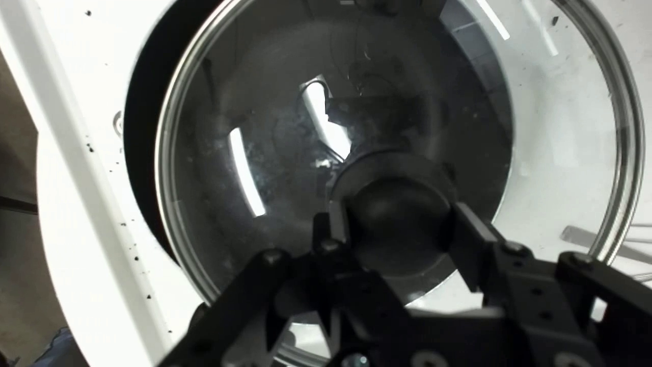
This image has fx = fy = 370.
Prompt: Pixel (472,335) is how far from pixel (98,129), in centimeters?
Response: 37.4 cm

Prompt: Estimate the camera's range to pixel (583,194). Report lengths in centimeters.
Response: 34.4 cm

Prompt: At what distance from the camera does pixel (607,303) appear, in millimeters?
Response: 106 mm

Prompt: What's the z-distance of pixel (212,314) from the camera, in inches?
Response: 3.7 in

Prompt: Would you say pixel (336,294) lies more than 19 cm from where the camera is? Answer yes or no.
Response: no

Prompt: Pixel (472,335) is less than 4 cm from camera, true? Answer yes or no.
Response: no

